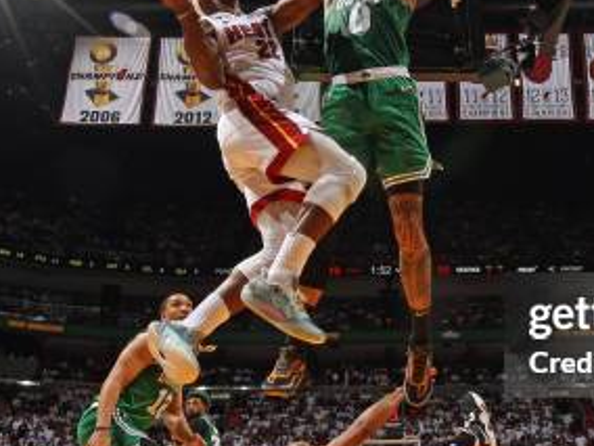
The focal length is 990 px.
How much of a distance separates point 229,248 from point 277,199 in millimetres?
28522

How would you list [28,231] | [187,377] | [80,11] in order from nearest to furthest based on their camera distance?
[187,377], [80,11], [28,231]

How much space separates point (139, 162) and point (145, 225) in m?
2.16

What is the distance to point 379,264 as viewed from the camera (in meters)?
31.8

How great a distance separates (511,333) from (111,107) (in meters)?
17.1

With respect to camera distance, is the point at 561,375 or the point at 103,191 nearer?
the point at 561,375

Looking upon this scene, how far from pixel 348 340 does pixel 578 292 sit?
7414 mm

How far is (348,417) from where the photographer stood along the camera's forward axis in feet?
93.0

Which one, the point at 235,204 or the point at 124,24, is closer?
the point at 124,24

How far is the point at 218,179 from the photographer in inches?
1353

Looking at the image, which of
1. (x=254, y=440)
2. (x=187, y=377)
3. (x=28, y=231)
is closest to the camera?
(x=187, y=377)

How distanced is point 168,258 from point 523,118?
59.1 ft

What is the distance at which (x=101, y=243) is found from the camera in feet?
110

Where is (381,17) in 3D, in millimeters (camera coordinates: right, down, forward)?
(421, -1019, 4887)

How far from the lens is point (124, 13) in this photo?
21.0 m

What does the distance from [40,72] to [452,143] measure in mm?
13111

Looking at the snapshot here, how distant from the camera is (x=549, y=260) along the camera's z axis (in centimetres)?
3127

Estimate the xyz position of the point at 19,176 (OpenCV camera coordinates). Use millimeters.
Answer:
(-9136, -1546, 33901)

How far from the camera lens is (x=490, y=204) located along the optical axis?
34050mm

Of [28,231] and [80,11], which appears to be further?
[28,231]

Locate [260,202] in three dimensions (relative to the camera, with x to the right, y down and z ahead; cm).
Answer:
(-17, -10, 481)

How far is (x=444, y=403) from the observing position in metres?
28.8

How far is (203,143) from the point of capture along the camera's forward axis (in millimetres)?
32605
